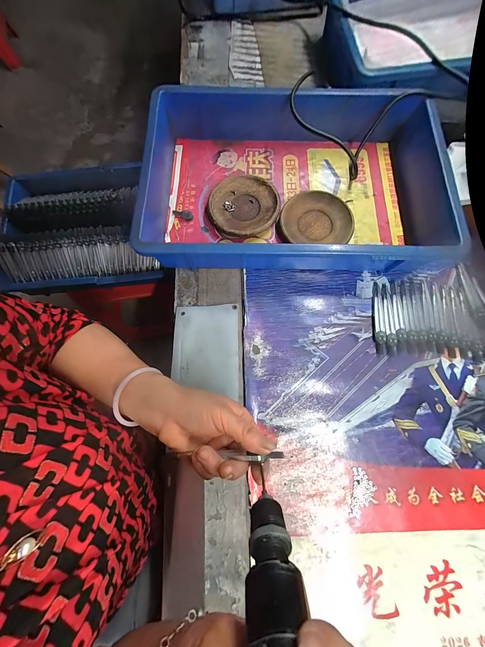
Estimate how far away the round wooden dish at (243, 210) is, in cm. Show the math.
Endpoints: (206, 207), (280, 207)
True span ≈ 12.3 cm
Span in the image = 280 − 206 = 74 px
Focal length ≈ 230 px
Distance from the camera = focal length × true span ÷ span in the image = 230 × 12.3 ÷ 74 = 38.2 cm
